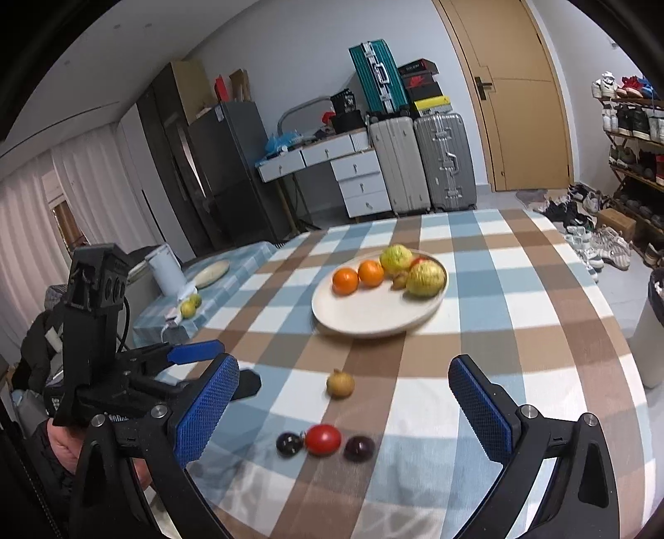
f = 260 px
Could you figure out which of the cream plate at <365, 317> and the white jug at <164, 270> is farther away?
The white jug is the farther one.

Could you figure out which of the loose brown fruit at <340, 384> and the red tomato at <323, 440> is farther away?
The loose brown fruit is the farther one.

Could you figure out which of the spot at <305, 73> and the spot at <553, 227> is farther away?
The spot at <305, 73> is the farther one.

Could you figure out which of the spot at <310, 389> and the spot at <504, 156> is farther away?
The spot at <504, 156> is the farther one.

Could you figure out which of the spot at <135, 261> and the spot at <251, 284> is farther away?
The spot at <135, 261> is the farther one.

How far from the camera would you say the spot at <284, 130> is?
Looks like 212.2 centimetres.

Could you work out the distance between the loose brown fruit at <340, 384> and the white jug at <164, 270>?
113.4 centimetres

